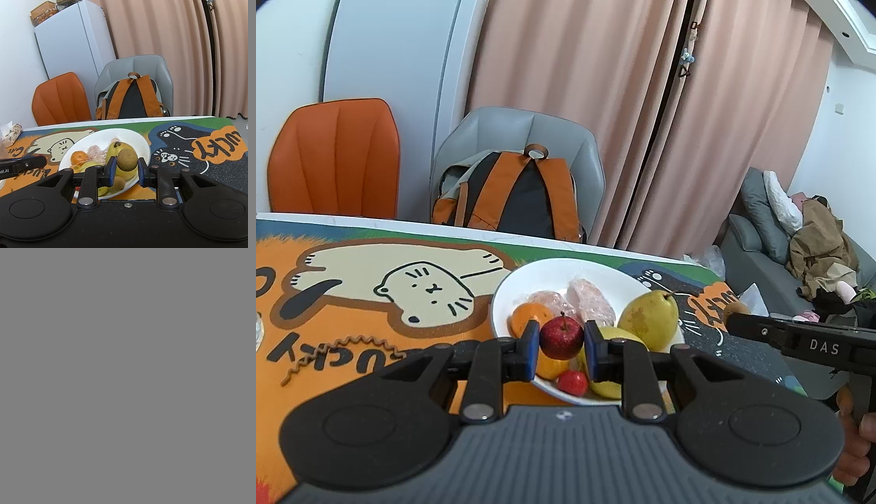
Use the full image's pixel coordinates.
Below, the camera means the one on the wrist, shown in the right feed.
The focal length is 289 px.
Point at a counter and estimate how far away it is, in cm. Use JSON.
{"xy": [372, 295], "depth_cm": 27.9}
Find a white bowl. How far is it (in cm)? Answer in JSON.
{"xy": [504, 299], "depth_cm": 28.5}
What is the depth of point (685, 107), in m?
1.335
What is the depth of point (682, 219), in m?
1.802
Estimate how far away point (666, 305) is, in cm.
25.6
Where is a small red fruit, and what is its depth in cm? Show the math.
Position in the image: (573, 383)
Edges: (558, 377), (588, 388)
Apparent span = sqrt((588 - 558)^2 + (388 - 377)^2) = 32 px
Actual span ≈ 2.6 cm
Distance from the camera = focal length * actual span / apparent span = 289 * 2.6 / 32 = 23.5 cm
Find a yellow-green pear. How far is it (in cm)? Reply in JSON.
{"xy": [649, 316], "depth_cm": 25.7}
